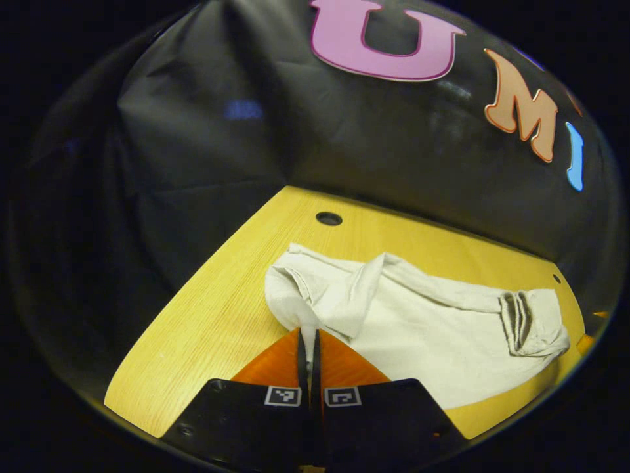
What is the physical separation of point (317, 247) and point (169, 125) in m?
0.457

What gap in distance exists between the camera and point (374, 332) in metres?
0.193

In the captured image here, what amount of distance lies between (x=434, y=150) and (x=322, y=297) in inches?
15.33

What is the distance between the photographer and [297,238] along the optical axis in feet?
1.099

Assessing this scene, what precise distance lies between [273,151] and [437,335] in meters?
0.480

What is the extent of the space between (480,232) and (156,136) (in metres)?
0.882

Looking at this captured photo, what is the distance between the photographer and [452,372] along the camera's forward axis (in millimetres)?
141

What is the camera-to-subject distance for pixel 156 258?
1.775 feet

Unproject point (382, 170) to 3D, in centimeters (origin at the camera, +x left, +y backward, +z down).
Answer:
(-14.6, -41.9, -16.3)

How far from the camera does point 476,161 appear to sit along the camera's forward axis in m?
0.333

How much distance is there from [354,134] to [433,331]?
40.6 centimetres

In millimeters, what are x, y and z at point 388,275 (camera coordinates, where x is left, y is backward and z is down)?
(-97, -260, 58)

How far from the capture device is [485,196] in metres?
0.381

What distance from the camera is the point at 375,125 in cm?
34.9

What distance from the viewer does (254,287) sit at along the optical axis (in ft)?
0.766

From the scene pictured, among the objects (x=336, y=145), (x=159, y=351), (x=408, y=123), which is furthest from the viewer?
(x=336, y=145)

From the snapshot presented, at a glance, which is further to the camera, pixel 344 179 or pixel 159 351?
pixel 344 179

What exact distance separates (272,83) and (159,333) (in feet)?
1.615

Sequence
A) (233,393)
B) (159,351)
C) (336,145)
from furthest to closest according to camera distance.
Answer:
(336,145), (159,351), (233,393)

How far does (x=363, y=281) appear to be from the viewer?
24.1cm

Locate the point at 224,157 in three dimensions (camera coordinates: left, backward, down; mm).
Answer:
(207, -419, -205)

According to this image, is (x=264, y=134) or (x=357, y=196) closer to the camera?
(x=264, y=134)
